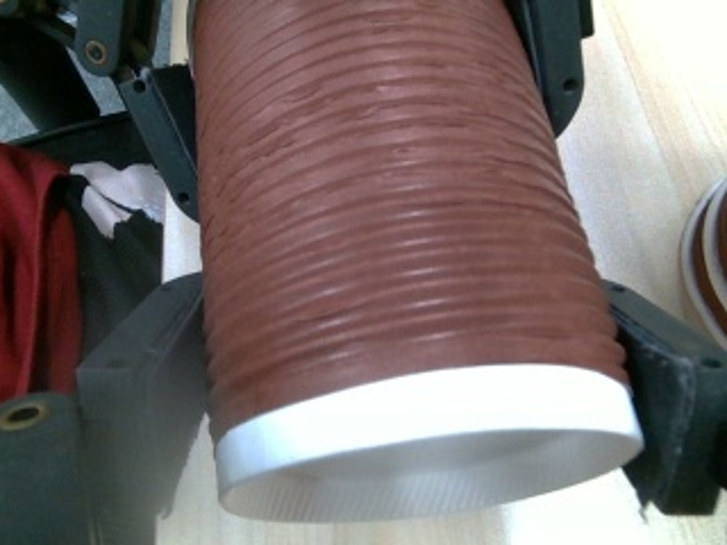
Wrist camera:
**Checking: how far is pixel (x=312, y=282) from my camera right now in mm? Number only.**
61

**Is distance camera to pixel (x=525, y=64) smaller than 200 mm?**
yes

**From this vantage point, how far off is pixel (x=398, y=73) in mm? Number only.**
67

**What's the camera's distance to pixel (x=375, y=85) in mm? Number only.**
67

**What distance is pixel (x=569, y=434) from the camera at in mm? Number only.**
62

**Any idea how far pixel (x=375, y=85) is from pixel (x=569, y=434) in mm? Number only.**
51

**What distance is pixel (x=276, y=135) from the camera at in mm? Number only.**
68

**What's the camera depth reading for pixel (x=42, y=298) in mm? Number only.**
227

